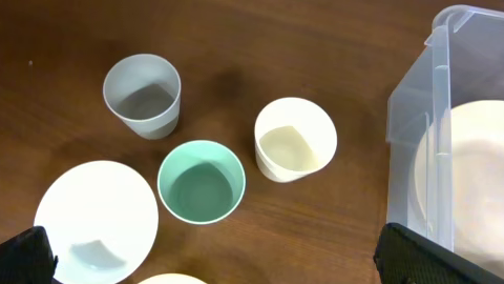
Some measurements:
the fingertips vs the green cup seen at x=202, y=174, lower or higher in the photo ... lower
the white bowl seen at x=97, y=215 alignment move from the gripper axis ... left 13.4 cm, then down 18.4 cm
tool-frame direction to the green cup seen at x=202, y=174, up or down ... down
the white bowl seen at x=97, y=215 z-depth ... 37.6 cm
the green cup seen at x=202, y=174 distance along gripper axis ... 24.8 cm
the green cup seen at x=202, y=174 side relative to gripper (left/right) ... left
